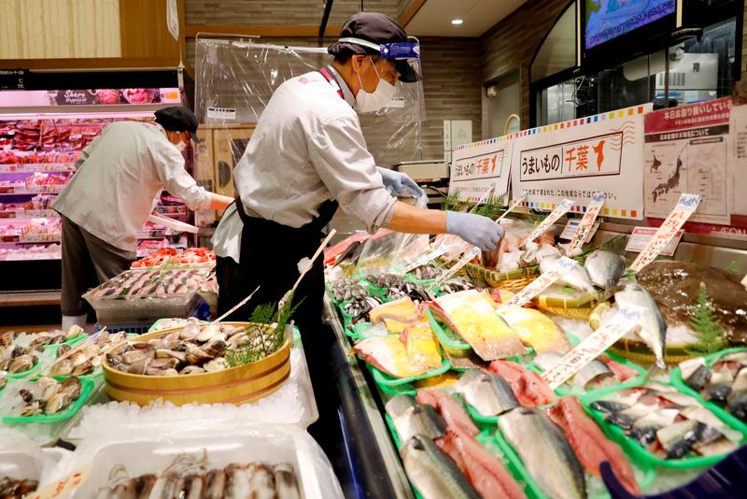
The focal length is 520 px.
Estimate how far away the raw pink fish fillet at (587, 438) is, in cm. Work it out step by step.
Opposite edges: (557, 400), (637, 492)
Real size ≈ 23.9 cm
Apparent size = √((637 - 557)² + (492 - 400)²) = 122 px
Distance from the camera = focal length · real size / apparent size = 520 · 23.9 / 122 = 101.9 cm
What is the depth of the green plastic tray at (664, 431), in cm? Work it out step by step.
Opposite edges: (585, 406), (744, 440)
Real size ≈ 29.8 cm
Apparent size = √((744 - 585)² + (440 - 406)²) = 163 px
Distance from the camera = focal length · real size / apparent size = 520 · 29.8 / 163 = 95.1 cm
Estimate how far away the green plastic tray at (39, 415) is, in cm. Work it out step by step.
Opposite edges: (4, 422), (94, 382)
Real size ≈ 27.3 cm
Apparent size = √((94 - 4)² + (422 - 382)²) = 98 px
Distance from the camera = focal length · real size / apparent size = 520 · 27.3 / 98 = 144.9 cm
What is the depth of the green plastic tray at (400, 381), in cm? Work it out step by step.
Opposite edges: (372, 373), (450, 368)
Real size ≈ 23.1 cm
Apparent size = √((450 - 372)² + (373 - 368)²) = 78 px
Distance from the camera = focal length · real size / apparent size = 520 · 23.1 / 78 = 154.0 cm
